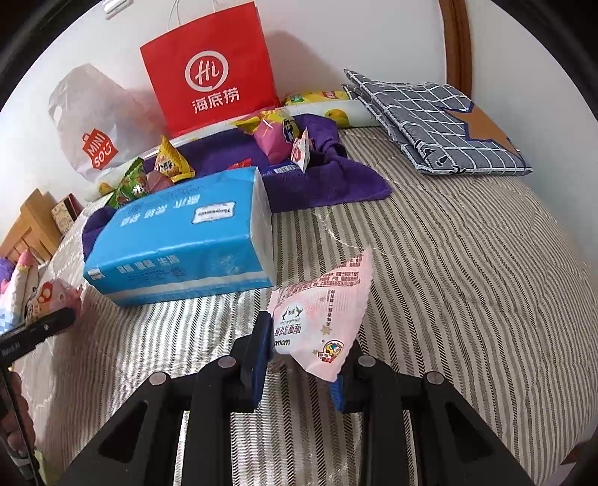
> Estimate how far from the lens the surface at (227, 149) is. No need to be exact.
Roughly 34 cm.
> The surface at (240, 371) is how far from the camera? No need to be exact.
Roughly 7 cm.
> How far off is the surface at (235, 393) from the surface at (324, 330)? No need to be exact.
Roughly 4 cm.
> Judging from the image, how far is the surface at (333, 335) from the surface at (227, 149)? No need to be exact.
Roughly 36 cm.
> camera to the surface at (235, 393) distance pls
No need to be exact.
Roughly 7 cm.
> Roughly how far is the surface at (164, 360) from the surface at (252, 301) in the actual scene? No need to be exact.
Roughly 8 cm.
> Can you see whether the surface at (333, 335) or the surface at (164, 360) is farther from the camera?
The surface at (164, 360).
